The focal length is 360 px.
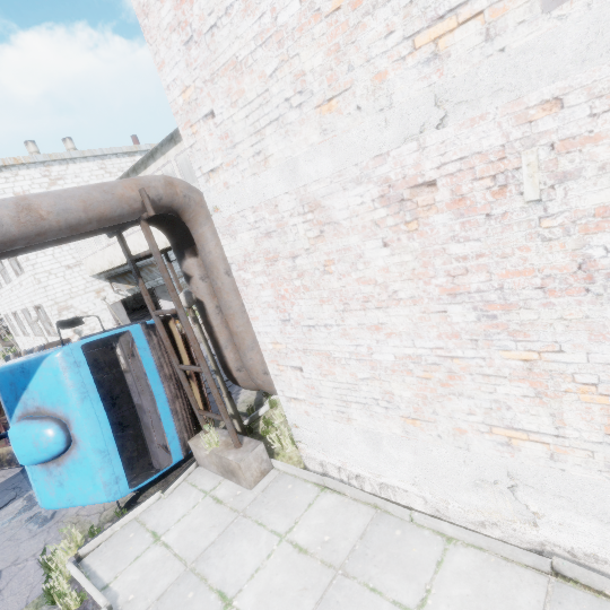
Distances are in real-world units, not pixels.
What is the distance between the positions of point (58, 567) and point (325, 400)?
5110mm

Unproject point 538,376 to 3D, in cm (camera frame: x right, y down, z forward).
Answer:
(202, 63, 317)

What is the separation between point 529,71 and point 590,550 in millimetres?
4232

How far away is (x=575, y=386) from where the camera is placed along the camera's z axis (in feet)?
9.91

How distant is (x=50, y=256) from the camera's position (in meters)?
19.8

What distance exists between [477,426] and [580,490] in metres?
0.96

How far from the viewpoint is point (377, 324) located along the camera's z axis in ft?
13.3

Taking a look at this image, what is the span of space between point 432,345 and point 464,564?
253 centimetres

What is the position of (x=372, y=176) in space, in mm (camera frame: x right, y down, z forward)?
(622, -1191, 3434)

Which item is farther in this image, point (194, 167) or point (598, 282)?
point (194, 167)

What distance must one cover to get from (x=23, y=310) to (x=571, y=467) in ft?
101

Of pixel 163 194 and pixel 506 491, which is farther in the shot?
pixel 163 194

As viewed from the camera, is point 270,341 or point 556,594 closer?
point 556,594

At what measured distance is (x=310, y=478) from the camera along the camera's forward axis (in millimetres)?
5882

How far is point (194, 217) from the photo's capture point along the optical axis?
19.5 feet

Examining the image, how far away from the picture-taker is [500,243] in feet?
9.73

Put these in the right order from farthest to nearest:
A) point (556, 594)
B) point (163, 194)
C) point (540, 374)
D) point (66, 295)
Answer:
point (66, 295) → point (163, 194) → point (556, 594) → point (540, 374)

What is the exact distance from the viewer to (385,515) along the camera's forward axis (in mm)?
4868

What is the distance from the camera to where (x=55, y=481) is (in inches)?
241

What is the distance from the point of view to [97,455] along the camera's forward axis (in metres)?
5.96

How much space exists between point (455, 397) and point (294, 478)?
11.6 ft

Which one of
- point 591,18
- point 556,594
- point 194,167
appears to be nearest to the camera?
point 591,18

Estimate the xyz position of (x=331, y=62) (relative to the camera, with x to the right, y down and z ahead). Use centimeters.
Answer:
(23, -213, 327)
